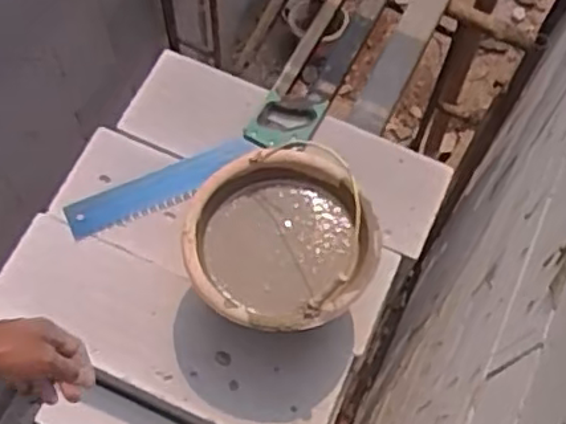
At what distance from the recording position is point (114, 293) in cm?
130.8

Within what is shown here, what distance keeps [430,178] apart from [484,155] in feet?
4.226

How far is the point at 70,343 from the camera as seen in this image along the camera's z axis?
2.421 ft

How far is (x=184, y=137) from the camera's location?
148.0cm

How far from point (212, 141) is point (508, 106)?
1.291 meters

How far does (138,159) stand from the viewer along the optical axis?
1.427 m

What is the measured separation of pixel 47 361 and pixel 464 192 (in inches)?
90.68

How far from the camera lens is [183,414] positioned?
50.01 inches

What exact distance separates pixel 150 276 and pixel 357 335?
37.7 centimetres

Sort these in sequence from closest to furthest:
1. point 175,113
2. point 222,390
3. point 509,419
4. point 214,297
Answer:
point 509,419, point 214,297, point 222,390, point 175,113

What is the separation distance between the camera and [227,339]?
1297 mm

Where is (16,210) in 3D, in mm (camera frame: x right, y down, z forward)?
(-884, -7, 2473)

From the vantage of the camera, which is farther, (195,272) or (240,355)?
(240,355)

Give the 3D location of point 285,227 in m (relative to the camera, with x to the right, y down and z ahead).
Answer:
(0.004, 0.026, 1.268)

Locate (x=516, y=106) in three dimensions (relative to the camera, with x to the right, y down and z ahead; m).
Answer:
(0.727, -0.328, 2.363)

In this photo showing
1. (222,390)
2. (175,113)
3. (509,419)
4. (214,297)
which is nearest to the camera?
(509,419)

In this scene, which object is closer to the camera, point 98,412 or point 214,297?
point 214,297

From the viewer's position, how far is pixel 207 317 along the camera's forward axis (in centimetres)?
130.5

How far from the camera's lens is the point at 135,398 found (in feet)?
4.313

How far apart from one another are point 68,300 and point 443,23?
4.592 ft

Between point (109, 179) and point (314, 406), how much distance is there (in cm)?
56.2

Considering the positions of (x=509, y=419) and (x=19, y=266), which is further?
(x=19, y=266)

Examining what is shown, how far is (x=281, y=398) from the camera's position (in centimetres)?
126.3
